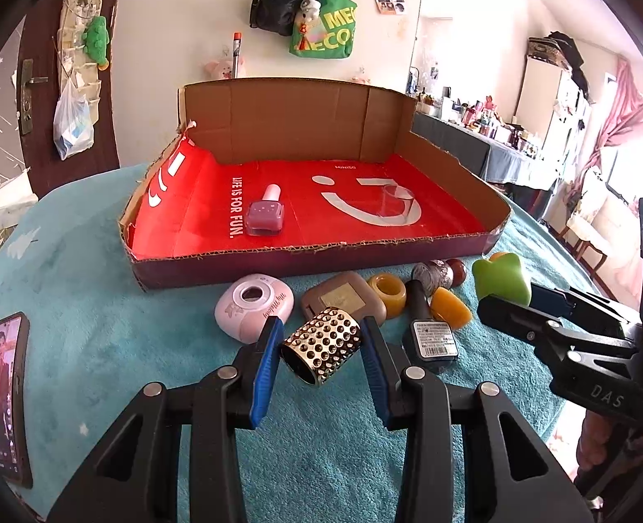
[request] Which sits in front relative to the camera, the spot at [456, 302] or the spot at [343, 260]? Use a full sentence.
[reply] Of the spot at [456, 302] and the spot at [343, 260], nearest the camera position is the spot at [456, 302].
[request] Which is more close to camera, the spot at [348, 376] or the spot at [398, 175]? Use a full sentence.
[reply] When the spot at [348, 376] and the spot at [398, 175] are compared by distance to the camera, the closer is the spot at [348, 376].
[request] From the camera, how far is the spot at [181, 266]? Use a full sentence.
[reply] The spot at [181, 266] appears at a camera distance of 0.157 metres.
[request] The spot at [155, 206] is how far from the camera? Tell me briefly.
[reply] The spot at [155, 206] sits 0.202 metres from the camera.
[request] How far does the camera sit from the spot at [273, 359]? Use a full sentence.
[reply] The distance from the camera to the spot at [273, 359] is 0.094 metres.
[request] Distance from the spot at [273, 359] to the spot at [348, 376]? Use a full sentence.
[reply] The real-world distance between the spot at [348, 376] and the spot at [273, 359] is approximately 0.072 metres.
